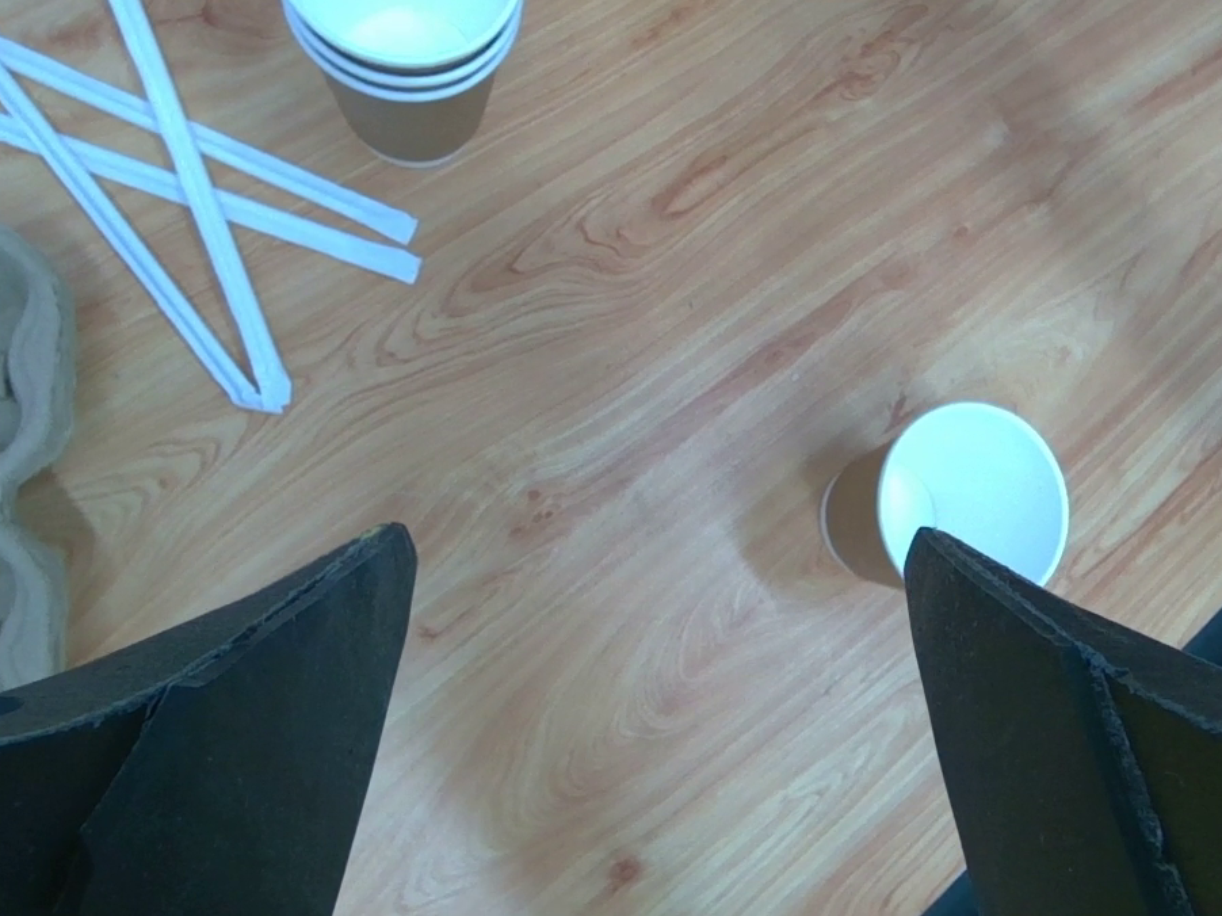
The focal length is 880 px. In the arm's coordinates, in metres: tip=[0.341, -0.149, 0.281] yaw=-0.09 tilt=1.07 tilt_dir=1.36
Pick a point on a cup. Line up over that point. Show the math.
Cup: at (961, 479)
Spot straight below the gripper: (541, 588)
Gap right in the image ≈ 0.179 m
Gap up in the image ≈ 0.049 m
Image right, in the arm's axes = (cos(yaw), sin(yaw)) = (cos(-0.09), sin(-0.09)) = (0.996, -0.090)
Image up, in the arm's axes = (-sin(yaw), cos(yaw)) = (0.090, 0.996)
Move = gap right × image right + gap up × image up = 0.179 × (0.996, -0.090) + 0.049 × (0.090, 0.996) = (0.183, 0.033) m
Target = tip + move = (0.341, -0.149) + (0.183, 0.033) = (0.524, -0.116) m
Distance to move = √(0.183² + 0.033²) = 0.186 m
Lined up already (within 0.02 m)? 0.186 ≥ 0.02, so no
